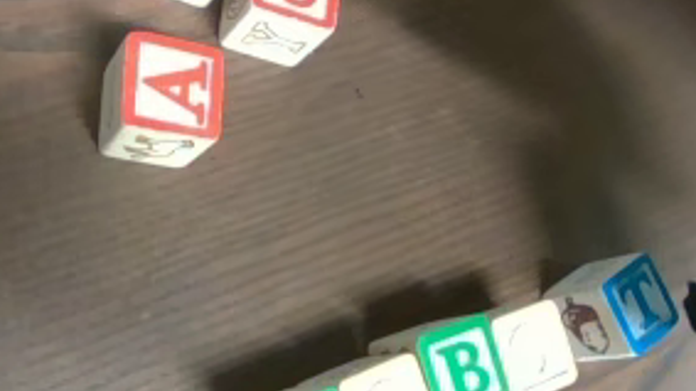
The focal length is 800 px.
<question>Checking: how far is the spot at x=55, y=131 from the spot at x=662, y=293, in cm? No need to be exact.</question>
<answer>21 centimeters.</answer>
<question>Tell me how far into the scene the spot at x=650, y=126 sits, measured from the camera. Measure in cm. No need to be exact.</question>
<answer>38 centimeters.</answer>
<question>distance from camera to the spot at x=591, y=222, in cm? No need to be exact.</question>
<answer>35 centimeters.</answer>
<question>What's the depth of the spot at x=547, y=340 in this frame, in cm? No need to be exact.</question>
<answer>28 centimeters.</answer>
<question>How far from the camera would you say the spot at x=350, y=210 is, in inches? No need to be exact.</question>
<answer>11 inches.</answer>
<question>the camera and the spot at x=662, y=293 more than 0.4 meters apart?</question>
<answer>No.</answer>
